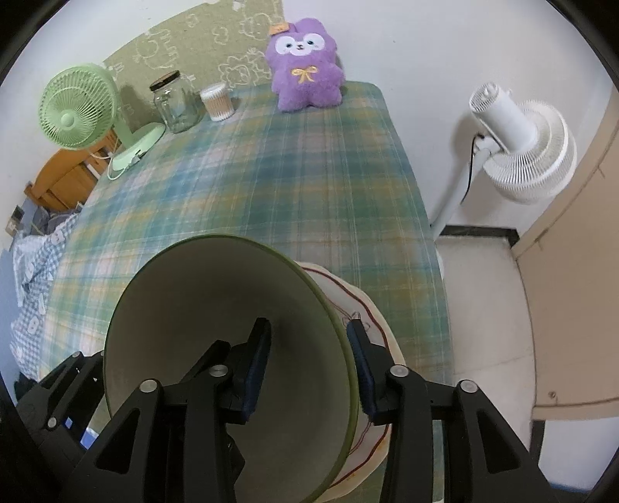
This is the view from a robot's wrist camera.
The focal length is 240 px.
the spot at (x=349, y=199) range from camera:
268 mm.
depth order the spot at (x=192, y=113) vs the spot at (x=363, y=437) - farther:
The spot at (x=192, y=113).
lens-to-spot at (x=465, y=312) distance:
871 mm.
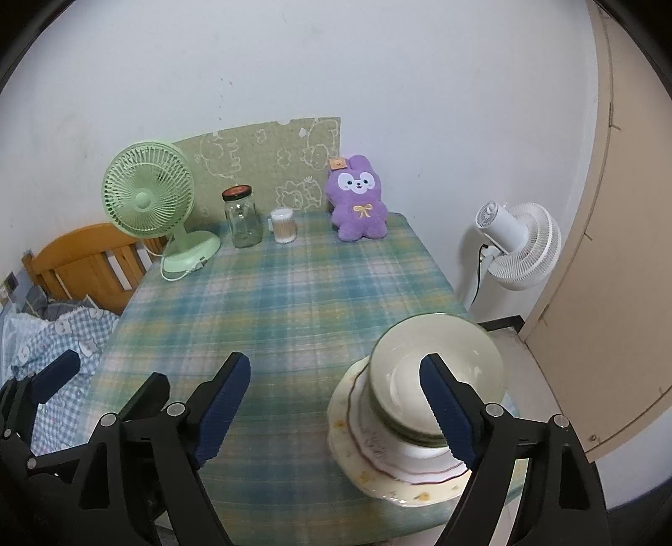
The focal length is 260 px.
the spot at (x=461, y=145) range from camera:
612 mm.
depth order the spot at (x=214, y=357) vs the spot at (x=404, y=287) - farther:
The spot at (x=404, y=287).
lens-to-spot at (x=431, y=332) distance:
235 mm.
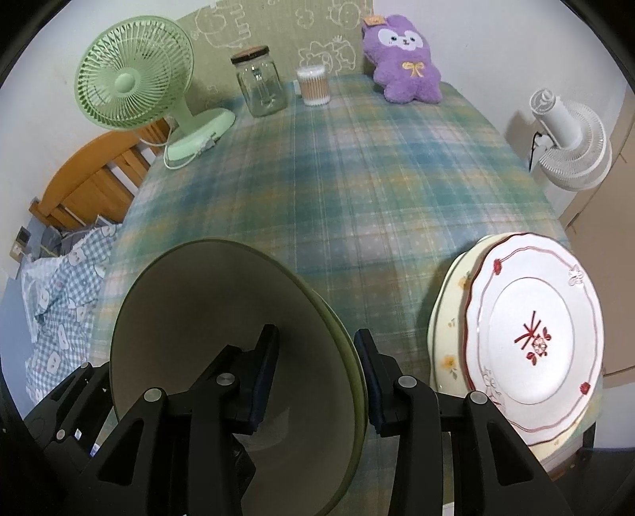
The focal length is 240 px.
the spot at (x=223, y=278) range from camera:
113 mm.
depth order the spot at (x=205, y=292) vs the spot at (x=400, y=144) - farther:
The spot at (x=400, y=144).
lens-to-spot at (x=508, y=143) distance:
281 mm.
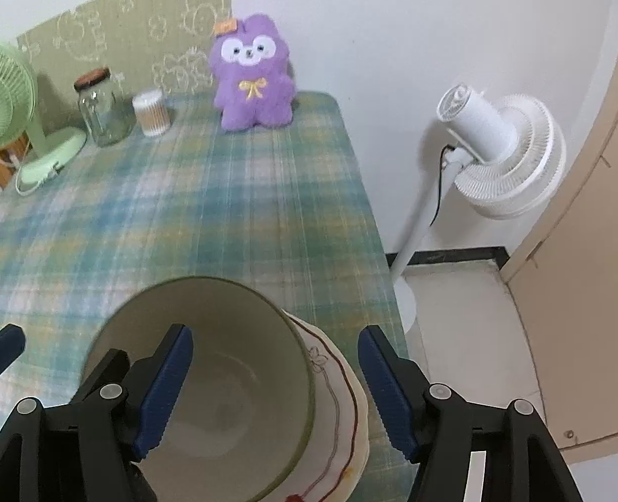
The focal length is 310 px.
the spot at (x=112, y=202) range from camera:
377 mm.
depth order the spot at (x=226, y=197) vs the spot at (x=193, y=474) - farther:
The spot at (x=226, y=197).
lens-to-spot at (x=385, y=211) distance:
930 mm.
